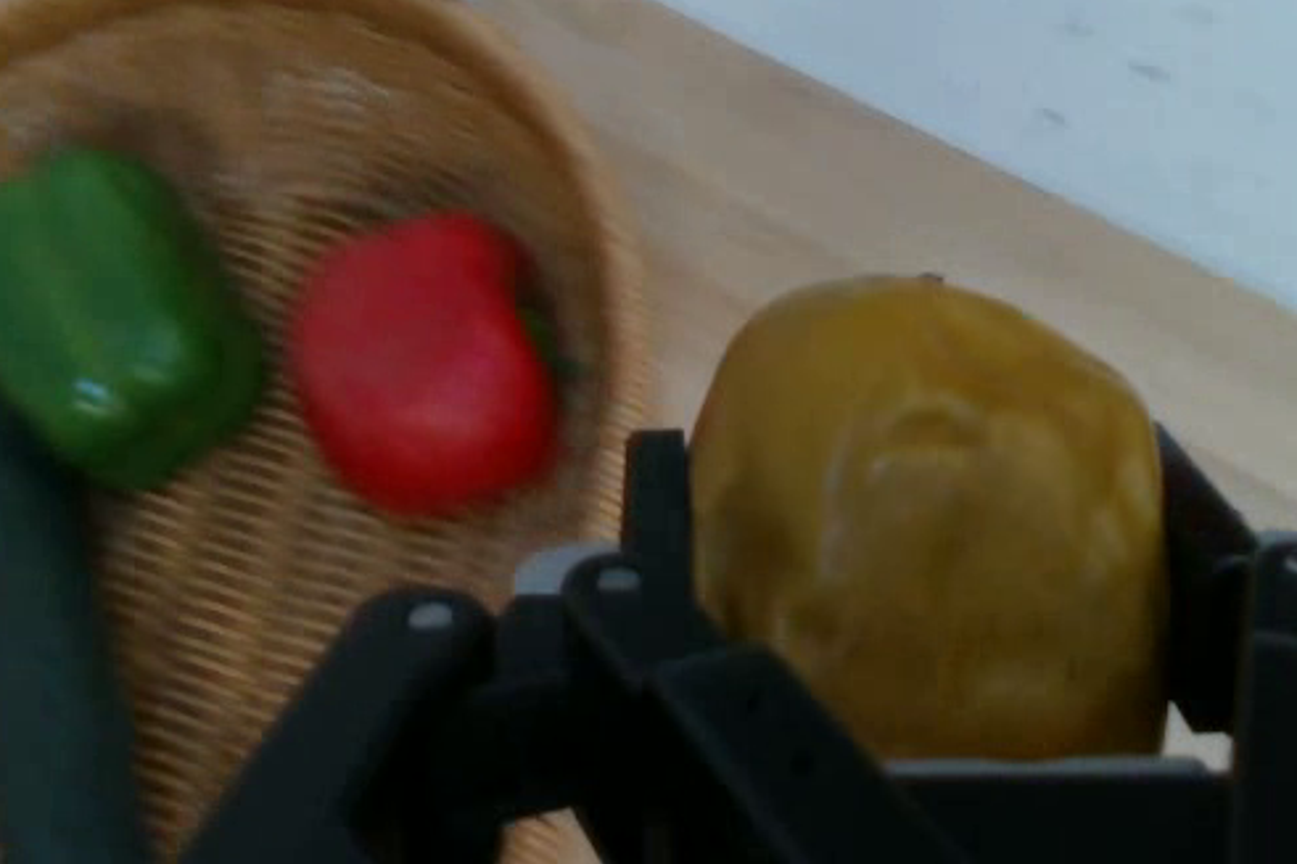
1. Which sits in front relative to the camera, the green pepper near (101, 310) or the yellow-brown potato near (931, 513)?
yellow-brown potato
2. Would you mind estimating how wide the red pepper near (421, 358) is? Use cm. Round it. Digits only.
6
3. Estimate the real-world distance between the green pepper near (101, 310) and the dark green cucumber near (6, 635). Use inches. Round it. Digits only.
4
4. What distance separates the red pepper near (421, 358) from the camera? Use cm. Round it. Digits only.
39
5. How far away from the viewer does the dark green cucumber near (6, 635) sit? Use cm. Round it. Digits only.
43
